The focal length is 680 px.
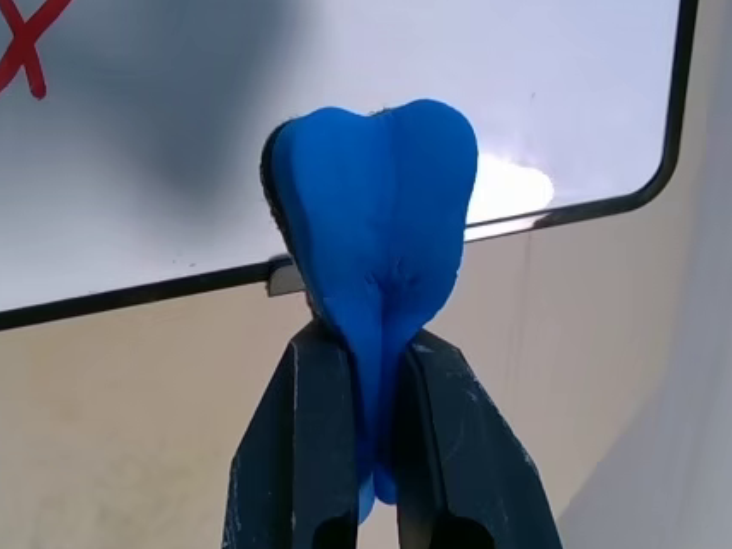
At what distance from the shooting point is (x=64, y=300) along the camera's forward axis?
0.549 feet

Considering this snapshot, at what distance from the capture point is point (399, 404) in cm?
10.7

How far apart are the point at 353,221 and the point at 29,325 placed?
4.19 inches

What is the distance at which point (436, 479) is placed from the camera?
8.5cm

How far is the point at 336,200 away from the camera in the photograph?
105 millimetres

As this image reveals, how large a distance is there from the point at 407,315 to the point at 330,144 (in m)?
0.03

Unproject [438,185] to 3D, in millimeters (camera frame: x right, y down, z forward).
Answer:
(11, -14, 109)

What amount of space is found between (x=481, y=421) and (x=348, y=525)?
2.5cm

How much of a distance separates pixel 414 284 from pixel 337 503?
1.61 inches

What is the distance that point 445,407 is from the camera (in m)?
0.10

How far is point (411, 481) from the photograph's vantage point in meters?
0.10

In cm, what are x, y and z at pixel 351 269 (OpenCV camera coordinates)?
(-0.2, -0.1, 10.7)

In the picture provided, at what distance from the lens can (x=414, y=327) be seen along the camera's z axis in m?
0.11

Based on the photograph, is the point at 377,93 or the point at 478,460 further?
the point at 377,93

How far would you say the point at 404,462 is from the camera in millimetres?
101

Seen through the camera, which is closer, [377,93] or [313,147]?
[313,147]
